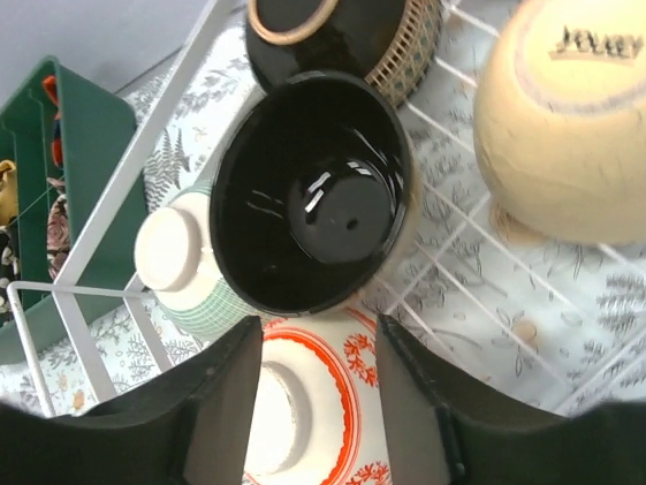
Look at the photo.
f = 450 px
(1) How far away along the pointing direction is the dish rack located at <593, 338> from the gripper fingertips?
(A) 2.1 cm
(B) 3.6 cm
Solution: B
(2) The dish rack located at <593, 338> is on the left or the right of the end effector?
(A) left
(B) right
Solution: B
